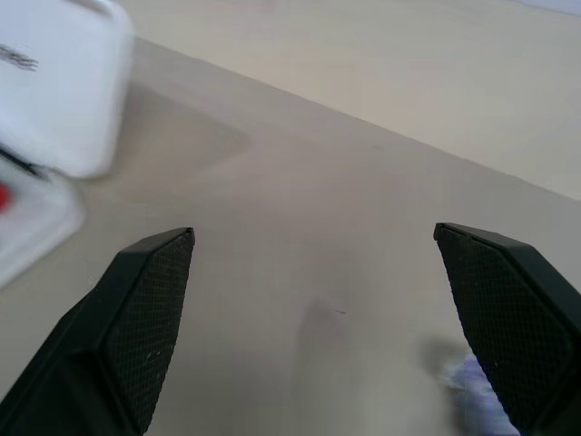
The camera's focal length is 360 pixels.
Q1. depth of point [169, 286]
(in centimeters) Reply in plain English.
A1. Point [169, 286] sits 8.2 centimeters from the camera.

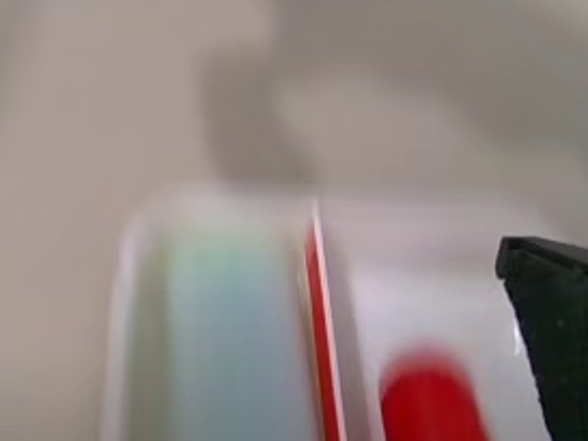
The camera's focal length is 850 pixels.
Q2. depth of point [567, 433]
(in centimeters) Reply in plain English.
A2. Point [567, 433] sits 9.4 centimeters from the camera.

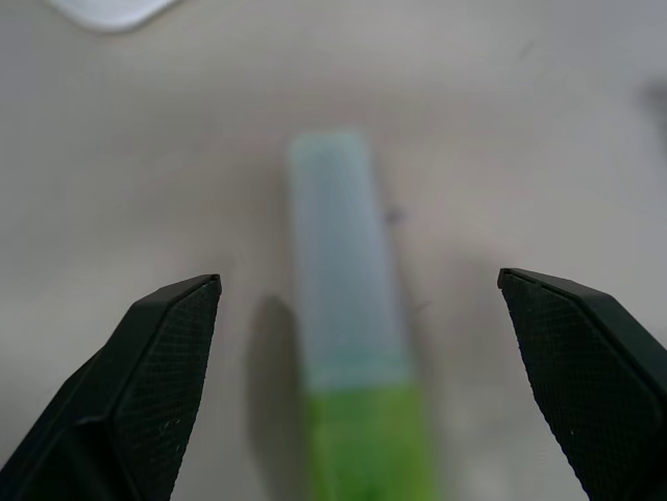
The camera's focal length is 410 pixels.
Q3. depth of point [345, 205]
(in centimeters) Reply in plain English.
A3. Point [345, 205] sits 10.8 centimeters from the camera.

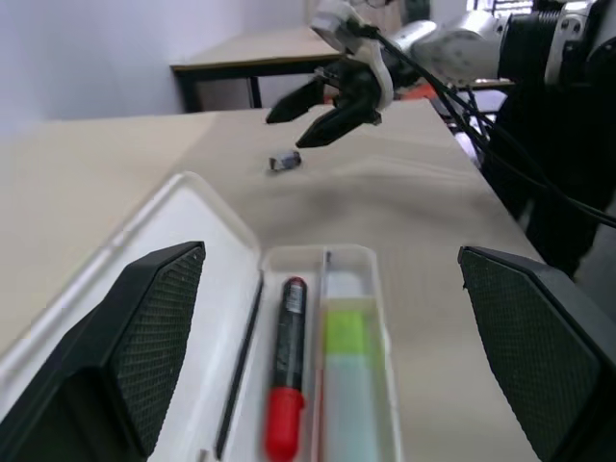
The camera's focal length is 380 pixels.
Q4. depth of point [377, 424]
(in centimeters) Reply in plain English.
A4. Point [377, 424] sits 18.9 centimeters from the camera.

